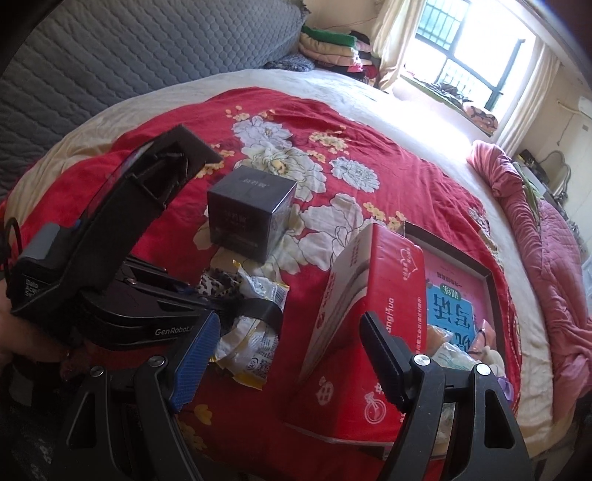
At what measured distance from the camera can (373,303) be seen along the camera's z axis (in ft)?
0.48

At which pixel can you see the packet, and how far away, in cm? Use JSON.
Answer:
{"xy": [255, 342], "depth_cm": 15.9}

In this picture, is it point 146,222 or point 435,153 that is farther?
point 435,153

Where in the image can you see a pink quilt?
[547, 259]

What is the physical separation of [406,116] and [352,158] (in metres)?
0.88

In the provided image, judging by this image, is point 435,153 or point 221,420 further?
point 435,153

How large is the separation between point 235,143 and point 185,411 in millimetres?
416

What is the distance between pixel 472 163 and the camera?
31.64 inches

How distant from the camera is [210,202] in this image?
8.73 inches

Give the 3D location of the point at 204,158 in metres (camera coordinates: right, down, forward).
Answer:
(-0.043, -0.047, 0.101)

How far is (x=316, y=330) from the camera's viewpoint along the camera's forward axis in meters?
0.20

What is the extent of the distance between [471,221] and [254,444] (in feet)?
1.97

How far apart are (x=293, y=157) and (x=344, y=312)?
12.52 inches

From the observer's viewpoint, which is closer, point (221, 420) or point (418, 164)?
point (221, 420)

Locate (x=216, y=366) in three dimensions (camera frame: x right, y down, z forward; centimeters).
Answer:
(-6.4, 9.7, 17.1)

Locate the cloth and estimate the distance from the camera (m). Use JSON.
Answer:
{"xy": [218, 283], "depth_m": 0.188}

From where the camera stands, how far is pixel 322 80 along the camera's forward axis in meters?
0.99

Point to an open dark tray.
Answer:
(488,274)

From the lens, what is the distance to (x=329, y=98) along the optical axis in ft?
2.41

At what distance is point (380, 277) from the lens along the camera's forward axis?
16.1 centimetres

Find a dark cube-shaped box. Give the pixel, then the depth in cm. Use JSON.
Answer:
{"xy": [247, 218], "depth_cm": 21.9}

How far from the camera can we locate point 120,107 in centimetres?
39.8
